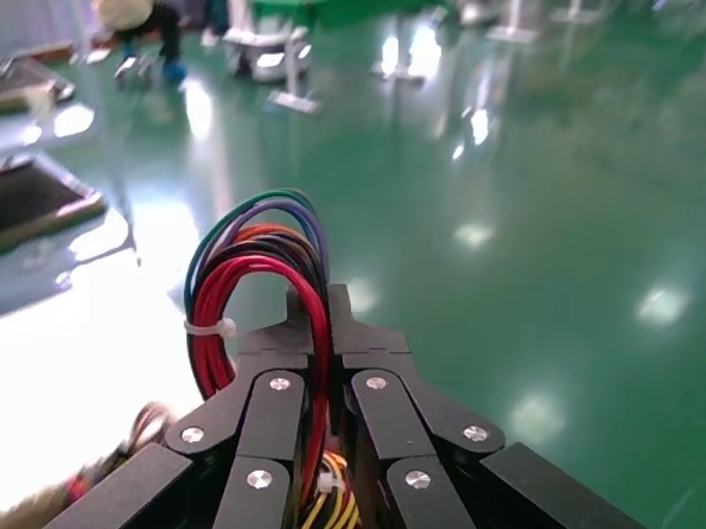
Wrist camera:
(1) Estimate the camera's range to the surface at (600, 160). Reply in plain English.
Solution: The surface at (600, 160) sits about 9.4 ft away.
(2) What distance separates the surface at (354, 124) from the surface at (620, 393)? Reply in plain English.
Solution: Somewhere around 7.1 ft.
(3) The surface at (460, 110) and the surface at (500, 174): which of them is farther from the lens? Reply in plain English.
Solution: The more distant is the surface at (460, 110).
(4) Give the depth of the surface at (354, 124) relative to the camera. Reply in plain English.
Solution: Looks like 11.2 ft.
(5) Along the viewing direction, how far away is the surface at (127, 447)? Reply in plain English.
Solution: It's about 1.1 ft away.
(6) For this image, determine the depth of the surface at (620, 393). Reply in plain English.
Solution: 5.6 ft from the camera.
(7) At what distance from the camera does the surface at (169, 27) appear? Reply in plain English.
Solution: The depth is 12.7 ft.
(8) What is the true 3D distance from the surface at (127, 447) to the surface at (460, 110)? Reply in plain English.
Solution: Around 11.0 ft, point to point.
